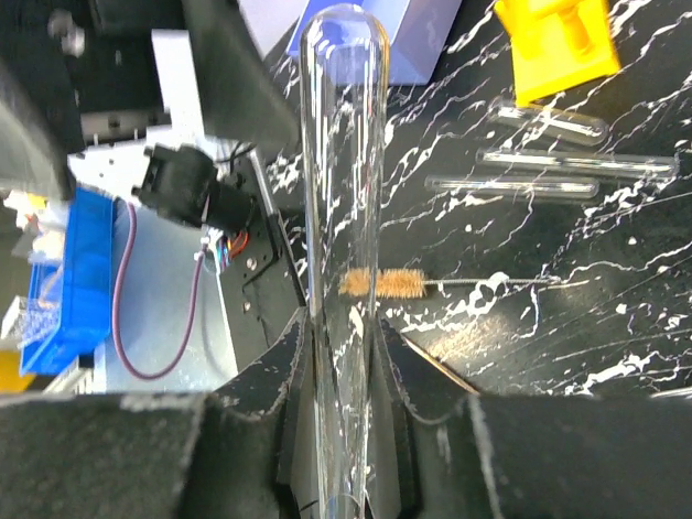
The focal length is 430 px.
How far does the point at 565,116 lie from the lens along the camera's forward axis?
13.76 inches

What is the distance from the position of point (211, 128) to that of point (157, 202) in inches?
11.22

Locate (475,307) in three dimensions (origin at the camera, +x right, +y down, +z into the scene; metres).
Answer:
(0.109, 0.041, 0.361)

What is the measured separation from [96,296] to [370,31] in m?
0.860

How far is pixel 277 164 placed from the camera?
1.950 ft

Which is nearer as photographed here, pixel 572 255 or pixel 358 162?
pixel 358 162

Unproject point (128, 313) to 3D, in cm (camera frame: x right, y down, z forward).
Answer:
(-38.5, 9.6, 76.1)

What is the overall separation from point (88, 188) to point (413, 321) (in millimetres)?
823

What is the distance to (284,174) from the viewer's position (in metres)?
0.578

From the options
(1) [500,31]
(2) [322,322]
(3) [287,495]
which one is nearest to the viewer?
(3) [287,495]

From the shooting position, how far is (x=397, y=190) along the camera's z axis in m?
0.448

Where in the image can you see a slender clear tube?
(345, 203)

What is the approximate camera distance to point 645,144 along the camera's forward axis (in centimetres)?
31.1

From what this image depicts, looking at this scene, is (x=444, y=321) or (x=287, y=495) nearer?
(x=287, y=495)

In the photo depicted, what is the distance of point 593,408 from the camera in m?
0.033

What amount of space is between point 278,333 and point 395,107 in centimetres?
28.9

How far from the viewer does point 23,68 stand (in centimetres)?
17.0

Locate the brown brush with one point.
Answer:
(384, 283)

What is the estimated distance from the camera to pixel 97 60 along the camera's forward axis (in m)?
0.200
